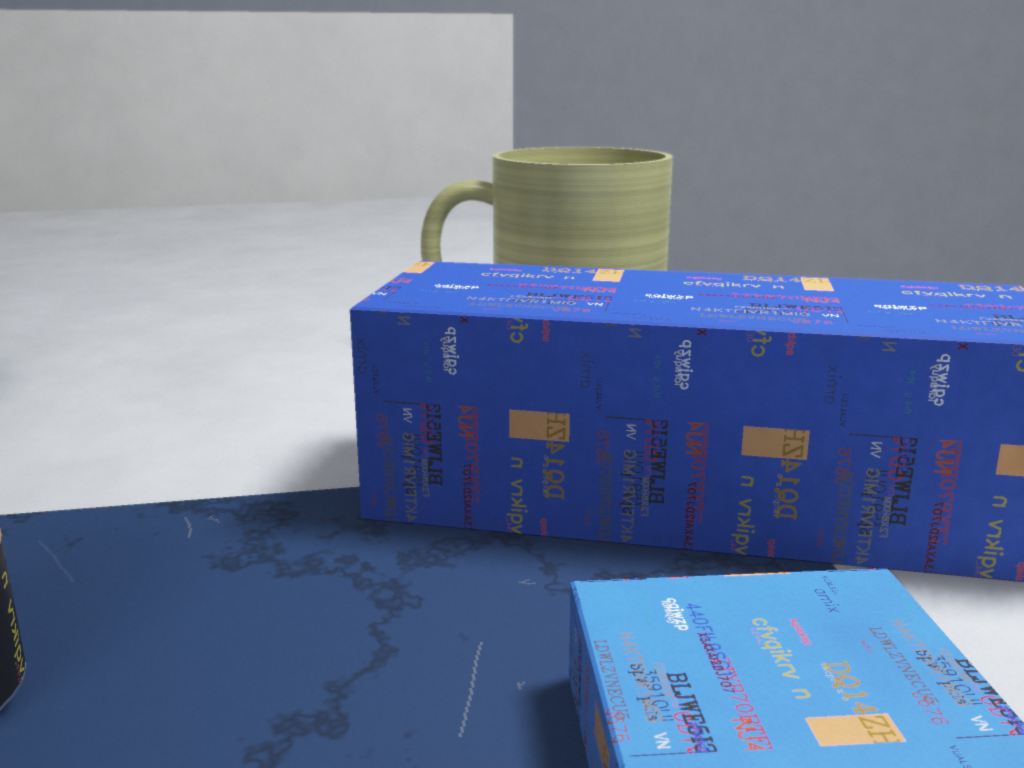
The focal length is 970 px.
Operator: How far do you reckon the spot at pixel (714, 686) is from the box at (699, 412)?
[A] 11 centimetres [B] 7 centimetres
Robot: A
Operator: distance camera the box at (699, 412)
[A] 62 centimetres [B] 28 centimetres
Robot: B
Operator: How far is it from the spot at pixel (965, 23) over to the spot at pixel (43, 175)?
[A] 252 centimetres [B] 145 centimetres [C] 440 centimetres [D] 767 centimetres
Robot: A
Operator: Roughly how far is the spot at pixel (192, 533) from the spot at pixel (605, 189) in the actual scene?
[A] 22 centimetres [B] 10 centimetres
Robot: A
